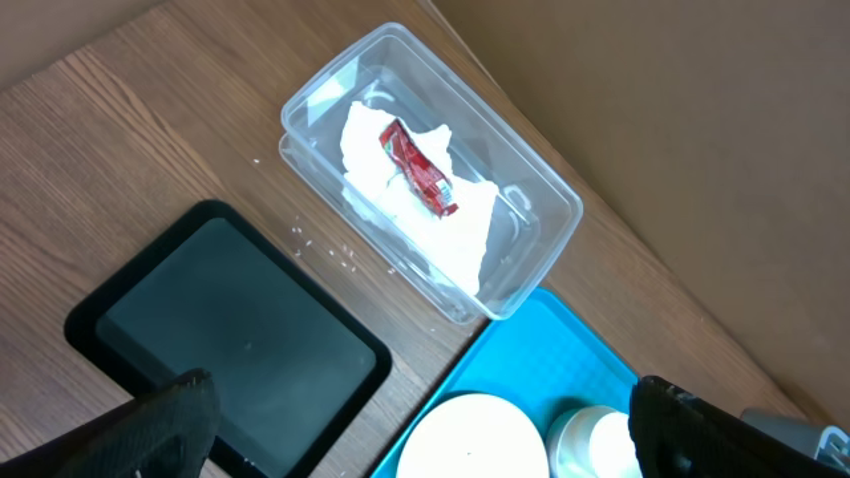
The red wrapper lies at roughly fifty-three centimetres from the camera.
